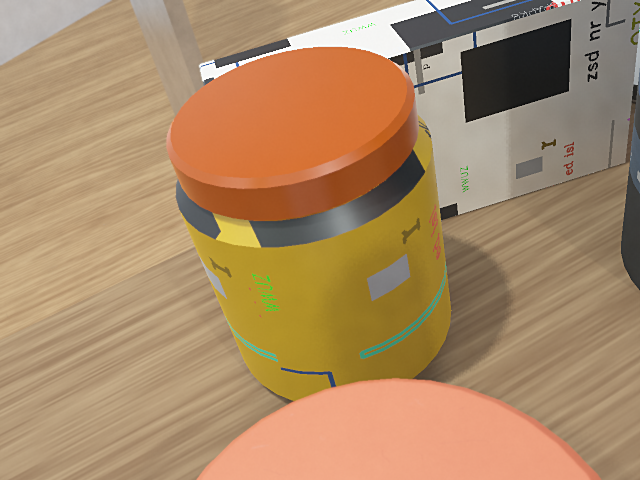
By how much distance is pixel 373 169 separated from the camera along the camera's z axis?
7.31 inches

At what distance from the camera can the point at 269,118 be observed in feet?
0.66

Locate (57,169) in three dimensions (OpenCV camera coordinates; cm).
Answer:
(-69.9, -18.8, 184.3)

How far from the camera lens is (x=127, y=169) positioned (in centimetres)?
177.0

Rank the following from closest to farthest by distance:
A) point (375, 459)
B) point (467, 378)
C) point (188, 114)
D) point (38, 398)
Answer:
point (375, 459) < point (188, 114) < point (467, 378) < point (38, 398)

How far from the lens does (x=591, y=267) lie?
0.27 m

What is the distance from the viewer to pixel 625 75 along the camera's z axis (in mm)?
280

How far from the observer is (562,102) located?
0.28 metres

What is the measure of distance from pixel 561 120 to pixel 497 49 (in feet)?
0.16

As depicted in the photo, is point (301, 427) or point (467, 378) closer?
point (301, 427)

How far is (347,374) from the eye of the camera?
0.23 metres

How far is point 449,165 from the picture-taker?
288 mm

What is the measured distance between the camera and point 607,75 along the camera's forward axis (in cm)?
27.8

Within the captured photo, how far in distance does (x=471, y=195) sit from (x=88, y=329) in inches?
6.92

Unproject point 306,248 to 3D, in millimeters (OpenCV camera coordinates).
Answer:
(-4, 2, 189)

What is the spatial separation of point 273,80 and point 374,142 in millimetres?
53

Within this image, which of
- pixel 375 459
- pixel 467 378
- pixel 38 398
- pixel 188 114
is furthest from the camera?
pixel 38 398

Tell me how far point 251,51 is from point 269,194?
11.6cm

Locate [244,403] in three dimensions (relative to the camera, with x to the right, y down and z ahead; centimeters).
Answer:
(-2.8, 6.0, 25.3)

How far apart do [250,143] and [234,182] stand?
0.02 m

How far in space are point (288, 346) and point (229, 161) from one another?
6.4 centimetres

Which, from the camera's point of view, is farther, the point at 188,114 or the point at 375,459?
the point at 188,114

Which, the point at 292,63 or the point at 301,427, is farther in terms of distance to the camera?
the point at 292,63
